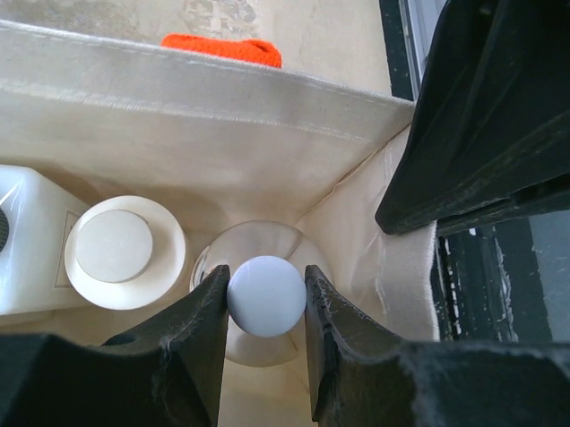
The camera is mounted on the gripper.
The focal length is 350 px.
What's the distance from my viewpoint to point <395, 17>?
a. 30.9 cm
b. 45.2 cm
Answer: b
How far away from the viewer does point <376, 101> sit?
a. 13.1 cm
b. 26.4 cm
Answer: a
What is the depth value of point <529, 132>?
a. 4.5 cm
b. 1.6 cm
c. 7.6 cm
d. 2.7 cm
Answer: c
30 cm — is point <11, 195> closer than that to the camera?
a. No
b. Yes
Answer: b
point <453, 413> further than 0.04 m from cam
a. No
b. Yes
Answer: a
